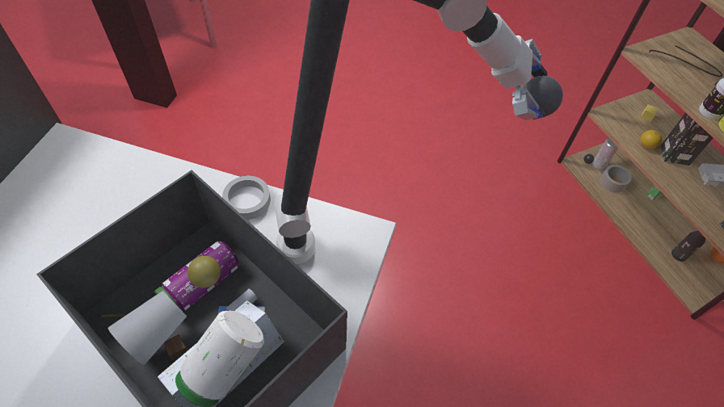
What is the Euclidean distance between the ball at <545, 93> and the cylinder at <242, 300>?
25.1 inches
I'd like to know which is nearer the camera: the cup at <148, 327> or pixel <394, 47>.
the cup at <148, 327>
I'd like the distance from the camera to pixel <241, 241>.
40.0 inches
